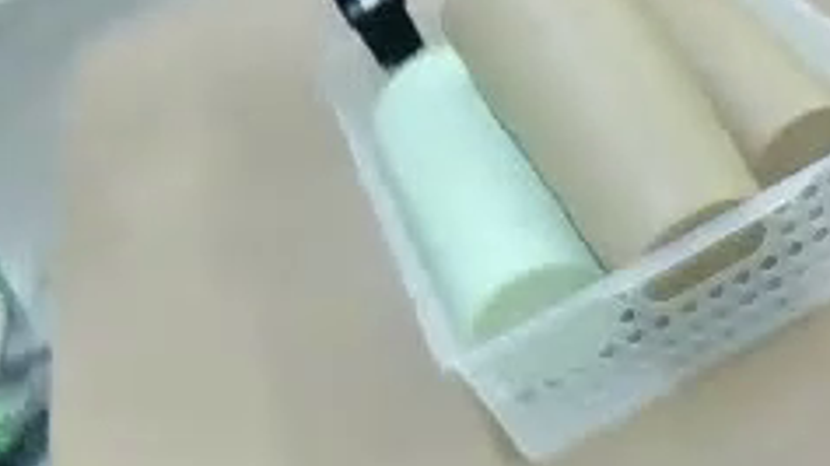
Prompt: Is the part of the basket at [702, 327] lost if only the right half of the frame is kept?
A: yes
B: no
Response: B

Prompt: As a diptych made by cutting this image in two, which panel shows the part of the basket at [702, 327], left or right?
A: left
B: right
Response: B

